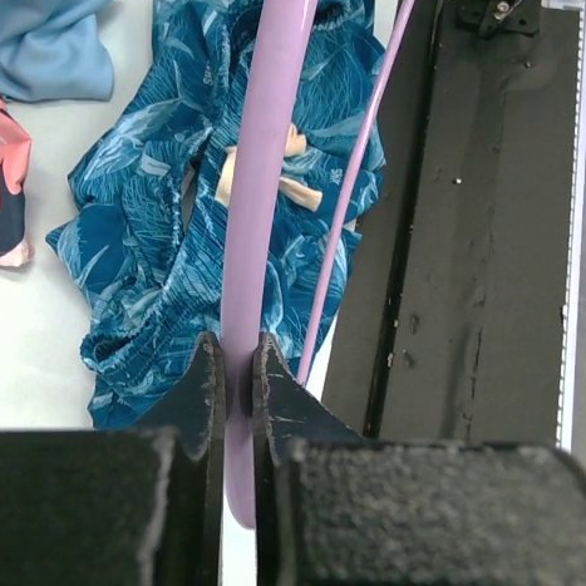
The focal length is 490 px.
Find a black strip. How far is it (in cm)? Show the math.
Position in the image: (476, 369)
Edge pixels: (414, 219), (568, 232)
Size in pixels = sqrt((568 - 414)^2 + (232 - 219)^2) = 155 px
Actual size ≈ 11.9 cm
Depth = focal length * actual size / size in pixels = 490 * 11.9 / 155 = 37.6 cm
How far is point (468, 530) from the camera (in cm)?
3.1
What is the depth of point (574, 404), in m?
0.339
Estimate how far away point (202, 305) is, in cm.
29.5
